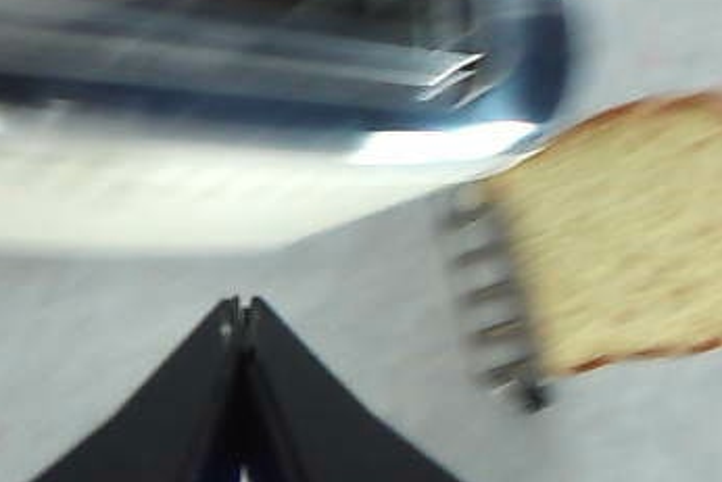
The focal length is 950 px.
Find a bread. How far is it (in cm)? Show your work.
Pixel: (654, 230)
Endpoints: (616, 107), (696, 351)
Apparent size = √((696 − 616)² + (351 − 107)²) = 257 px
Physical size ≈ 10.8 cm
Distance = focal length × physical size ÷ apparent size = 950 × 10.8 ÷ 257 = 39.9 cm
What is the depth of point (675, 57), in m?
0.572
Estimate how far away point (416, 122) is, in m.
0.259
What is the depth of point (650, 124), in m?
0.407
